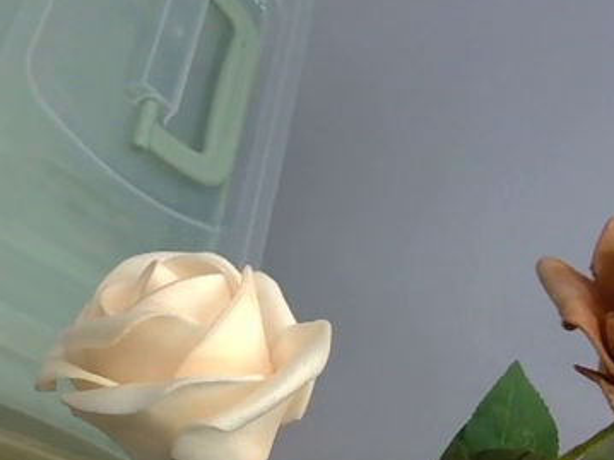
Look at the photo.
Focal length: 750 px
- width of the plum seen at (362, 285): no plum in this image
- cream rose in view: YES
